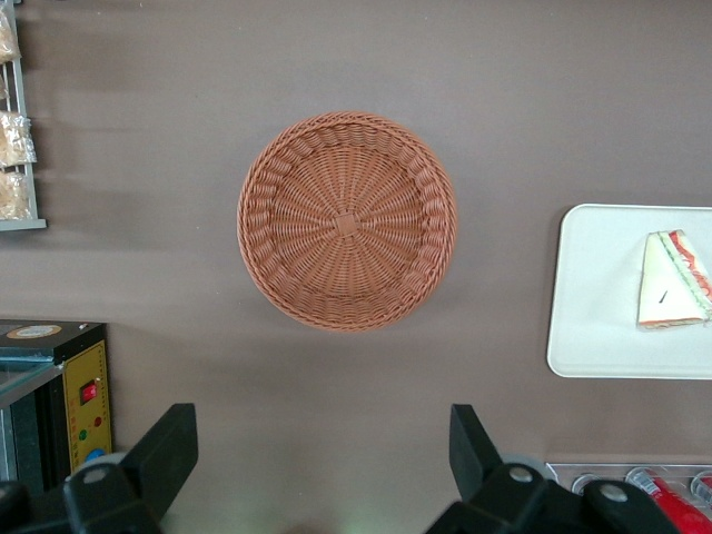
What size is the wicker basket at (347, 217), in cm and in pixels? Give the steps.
True span: about 29.1 cm
Edges: (347, 112), (347, 330)
Apparent span = 330 - 112 = 218 px
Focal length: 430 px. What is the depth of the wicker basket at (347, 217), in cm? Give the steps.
Depth = focal length * true span / apparent span = 430 * 29.1 / 218 = 57.4 cm
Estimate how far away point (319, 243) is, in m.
0.623
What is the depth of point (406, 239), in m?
0.622
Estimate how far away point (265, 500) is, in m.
0.708
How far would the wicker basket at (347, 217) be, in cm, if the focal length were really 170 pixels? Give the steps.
Depth = focal length * true span / apparent span = 170 * 29.1 / 218 = 22.7 cm
